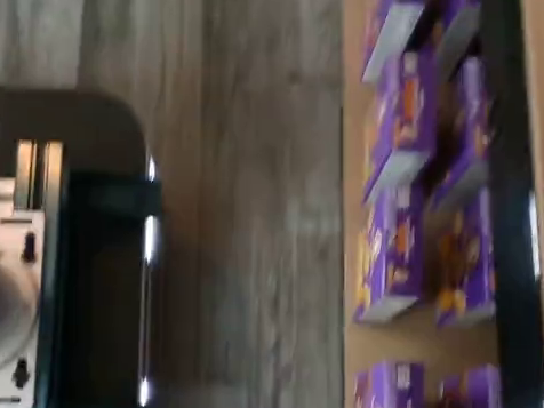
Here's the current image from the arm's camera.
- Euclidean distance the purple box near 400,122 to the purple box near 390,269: 184 mm
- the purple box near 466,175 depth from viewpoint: 888 mm
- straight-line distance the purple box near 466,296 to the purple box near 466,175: 156 mm
